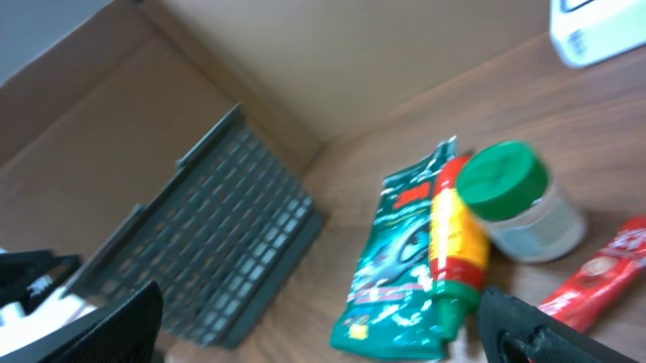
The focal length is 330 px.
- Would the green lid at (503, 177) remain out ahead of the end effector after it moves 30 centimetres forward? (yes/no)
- no
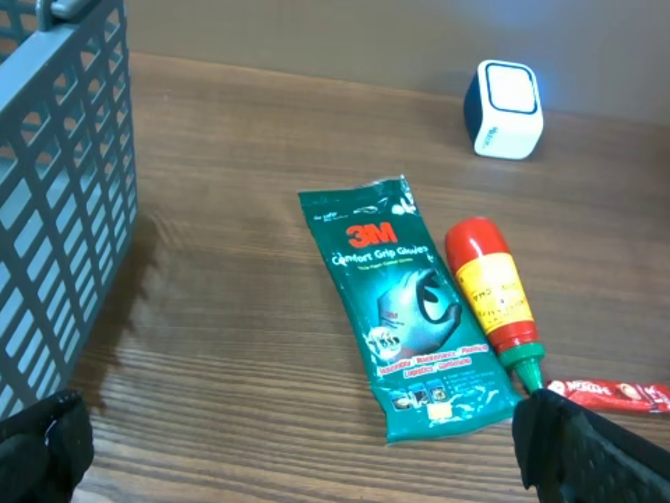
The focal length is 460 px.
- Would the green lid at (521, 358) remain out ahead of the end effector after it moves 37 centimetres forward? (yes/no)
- no
